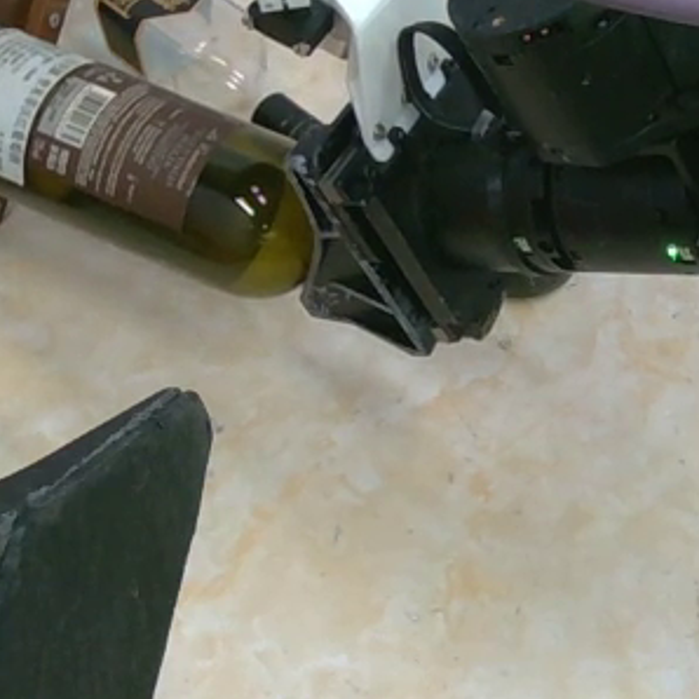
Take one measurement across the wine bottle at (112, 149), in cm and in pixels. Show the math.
Physical span: about 7.1 cm
Edges: (79, 226), (143, 77)
Span in the image = sqrt((143 - 79)^2 + (226 - 77)^2) = 162 px
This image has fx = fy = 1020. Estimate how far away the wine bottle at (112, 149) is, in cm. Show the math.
Distance from the camera = focal length * physical span / span in the image = 1020 * 7.1 / 162 = 44.7 cm
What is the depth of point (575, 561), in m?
0.474
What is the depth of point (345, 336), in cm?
53.4
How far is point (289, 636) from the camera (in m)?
0.434
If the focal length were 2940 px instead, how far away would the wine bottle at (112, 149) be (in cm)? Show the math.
Distance from the camera = focal length * physical span / span in the image = 2940 * 7.1 / 162 = 128.9 cm
